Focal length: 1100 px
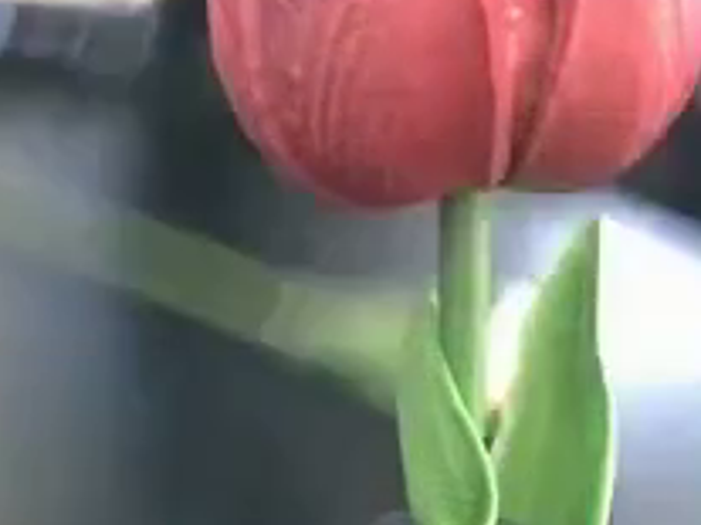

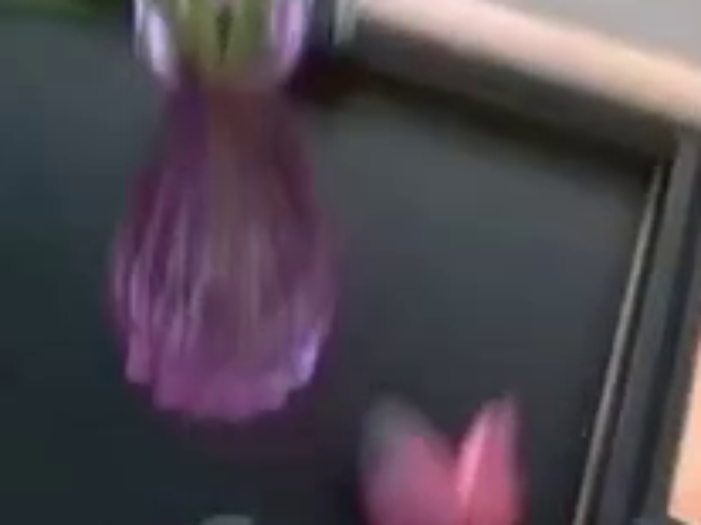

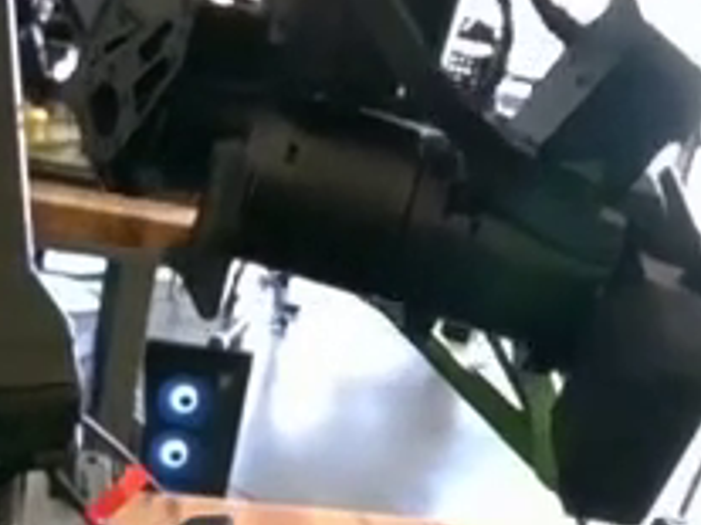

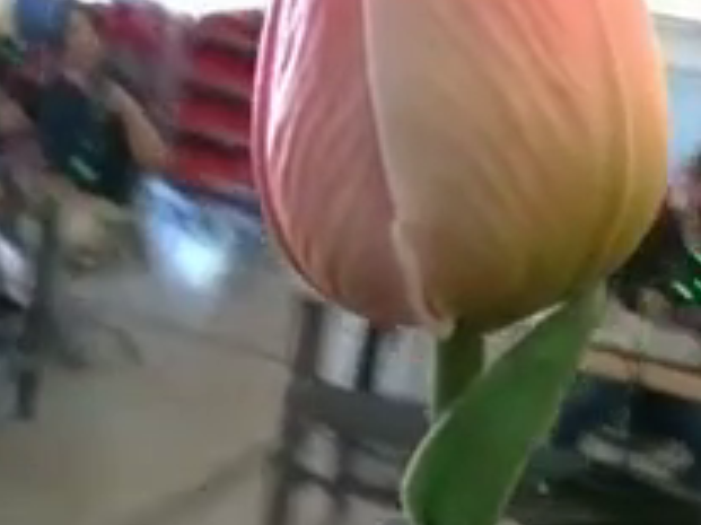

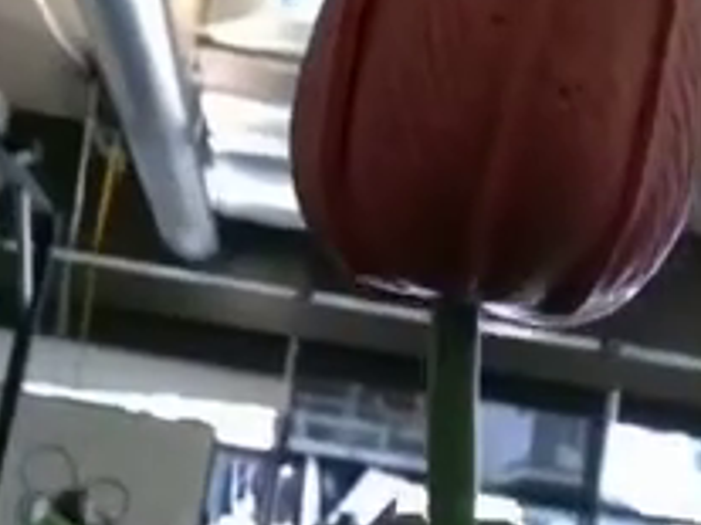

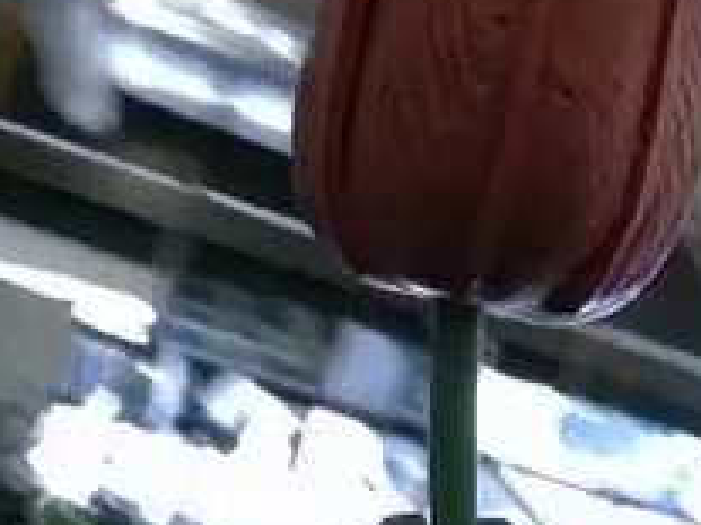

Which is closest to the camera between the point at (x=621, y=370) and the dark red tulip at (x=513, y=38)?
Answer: dark red tulip at (x=513, y=38)
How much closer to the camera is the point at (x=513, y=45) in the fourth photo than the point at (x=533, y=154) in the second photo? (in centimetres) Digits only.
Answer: 30.9
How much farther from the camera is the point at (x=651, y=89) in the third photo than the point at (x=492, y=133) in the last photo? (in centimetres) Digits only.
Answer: 22.0
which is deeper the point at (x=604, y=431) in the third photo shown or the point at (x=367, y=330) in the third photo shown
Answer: point at (x=367, y=330) in the third photo shown
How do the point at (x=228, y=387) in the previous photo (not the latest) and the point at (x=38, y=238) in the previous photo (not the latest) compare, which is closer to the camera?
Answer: point at (x=38, y=238) in the previous photo (not the latest)
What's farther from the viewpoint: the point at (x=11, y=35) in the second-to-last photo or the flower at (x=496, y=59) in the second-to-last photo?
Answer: point at (x=11, y=35) in the second-to-last photo
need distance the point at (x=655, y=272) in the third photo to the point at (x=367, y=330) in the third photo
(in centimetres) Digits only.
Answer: 378.6
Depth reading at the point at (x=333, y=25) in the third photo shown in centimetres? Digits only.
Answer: 31.8
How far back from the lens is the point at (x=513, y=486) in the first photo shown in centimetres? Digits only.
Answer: 11.0
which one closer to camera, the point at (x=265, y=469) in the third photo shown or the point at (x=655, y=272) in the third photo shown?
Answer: point at (x=655, y=272) in the third photo shown
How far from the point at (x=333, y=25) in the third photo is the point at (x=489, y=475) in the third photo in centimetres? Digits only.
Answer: 278.1
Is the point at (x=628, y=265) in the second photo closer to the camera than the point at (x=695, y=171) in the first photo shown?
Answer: No
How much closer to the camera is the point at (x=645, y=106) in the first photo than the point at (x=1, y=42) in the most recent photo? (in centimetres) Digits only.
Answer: 407.8
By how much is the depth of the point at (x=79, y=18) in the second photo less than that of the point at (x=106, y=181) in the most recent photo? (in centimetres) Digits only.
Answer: 364.2
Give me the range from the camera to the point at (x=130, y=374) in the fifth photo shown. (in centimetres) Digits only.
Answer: 419.7
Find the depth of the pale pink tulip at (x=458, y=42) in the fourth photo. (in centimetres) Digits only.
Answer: 9.3
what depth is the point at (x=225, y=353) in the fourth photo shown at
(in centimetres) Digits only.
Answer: 504.9
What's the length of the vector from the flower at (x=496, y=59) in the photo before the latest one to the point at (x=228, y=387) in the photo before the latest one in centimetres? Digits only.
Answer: 414.4
